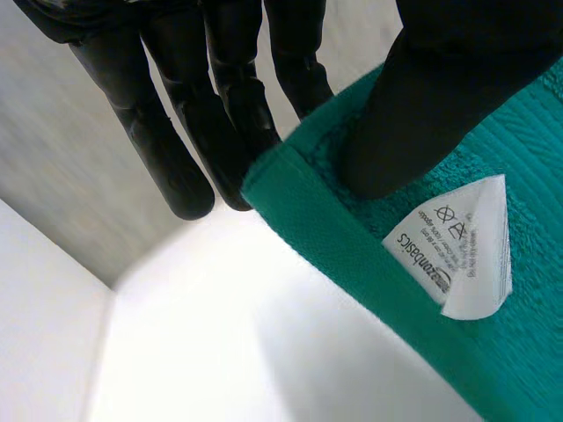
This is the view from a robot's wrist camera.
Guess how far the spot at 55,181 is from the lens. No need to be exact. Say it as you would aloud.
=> Sixty-one centimetres
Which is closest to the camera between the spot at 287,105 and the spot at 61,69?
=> The spot at 61,69
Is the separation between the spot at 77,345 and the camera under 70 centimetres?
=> Yes
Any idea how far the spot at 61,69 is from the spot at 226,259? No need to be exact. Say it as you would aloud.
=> Forty-one centimetres
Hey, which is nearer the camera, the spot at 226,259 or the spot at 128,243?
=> The spot at 226,259
